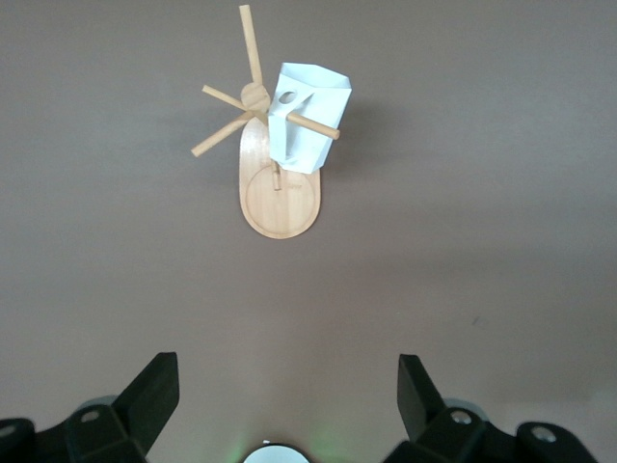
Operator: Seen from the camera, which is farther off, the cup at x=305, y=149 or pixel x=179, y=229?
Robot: pixel x=179, y=229
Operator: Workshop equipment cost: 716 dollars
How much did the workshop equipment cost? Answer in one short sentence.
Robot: The workshop equipment cost 716 dollars.
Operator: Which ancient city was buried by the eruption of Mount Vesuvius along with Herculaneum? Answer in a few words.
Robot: Pompeii
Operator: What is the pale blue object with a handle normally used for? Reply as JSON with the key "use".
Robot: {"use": "holding drinks"}
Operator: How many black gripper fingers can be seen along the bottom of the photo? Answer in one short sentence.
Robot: There are two black gripper fingers.
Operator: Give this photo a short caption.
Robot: Pale mug on a wooden stand
